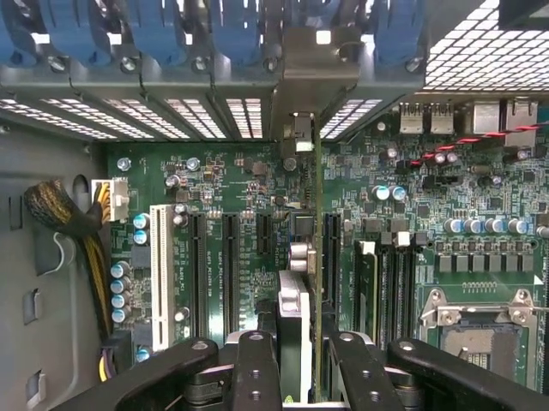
[request] What's nearer the camera in this picture, the spot at <407, 330> or the spot at <244, 128>? Tell me briefly.
[reply] Looks like the spot at <244, 128>.
[request] What's the depth to the spot at <367, 148>? A rough figure will do. Tell me briefly.
[reply] I'd say 21 centimeters.
[request] Tell me how far into the scene the spot at <84, 271> sits, measured from the camera. A rough figure will do. Tell me briefly.
[reply] Maybe 19 centimeters.
[request] i need the depth for the spot at <346, 80>
A rough figure will do. Tell me briefly.
[reply] Its depth is about 10 centimeters.
[request] Distance of the spot at <346, 80> relative to the spot at <61, 259>? A rough figure will do. Tell me briefly.
[reply] 15 centimeters or so.
